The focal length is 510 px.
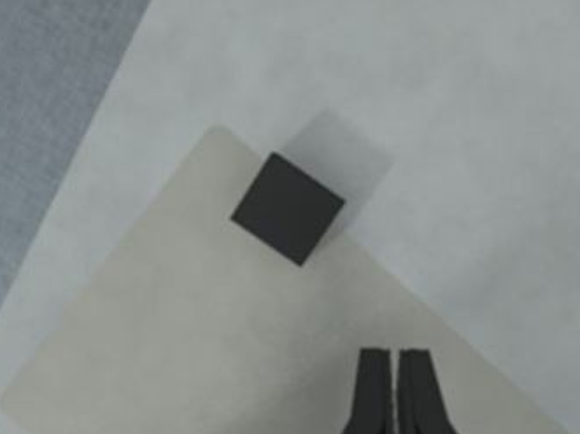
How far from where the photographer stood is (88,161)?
16.54 inches

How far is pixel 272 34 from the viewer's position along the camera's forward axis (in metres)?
0.39

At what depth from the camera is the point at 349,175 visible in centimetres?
38.5

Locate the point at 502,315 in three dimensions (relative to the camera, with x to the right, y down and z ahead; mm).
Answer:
(164, 76, 374)

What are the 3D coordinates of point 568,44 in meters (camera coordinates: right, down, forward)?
(0.193, -0.118, 0.351)

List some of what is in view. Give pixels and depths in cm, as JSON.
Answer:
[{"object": "box", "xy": [288, 209], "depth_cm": 37.5}]

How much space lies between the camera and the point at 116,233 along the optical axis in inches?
16.62

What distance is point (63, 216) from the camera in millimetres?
428

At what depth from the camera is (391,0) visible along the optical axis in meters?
0.37

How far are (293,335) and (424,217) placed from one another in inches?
5.45

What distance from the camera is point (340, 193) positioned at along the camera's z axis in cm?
38.8

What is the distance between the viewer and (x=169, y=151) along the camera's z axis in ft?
1.34
